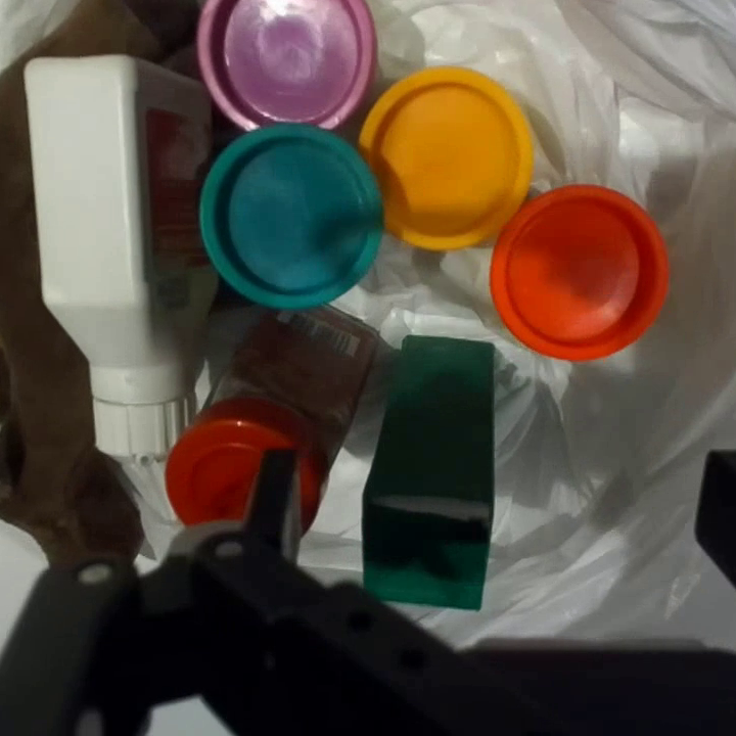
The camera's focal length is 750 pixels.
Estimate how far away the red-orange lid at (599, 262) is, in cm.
21.1
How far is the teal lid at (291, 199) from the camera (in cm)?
20.0
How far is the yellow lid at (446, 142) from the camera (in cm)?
20.8
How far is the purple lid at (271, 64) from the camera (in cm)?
21.0
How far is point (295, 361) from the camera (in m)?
0.23
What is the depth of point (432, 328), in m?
0.28
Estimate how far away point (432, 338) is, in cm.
28.3
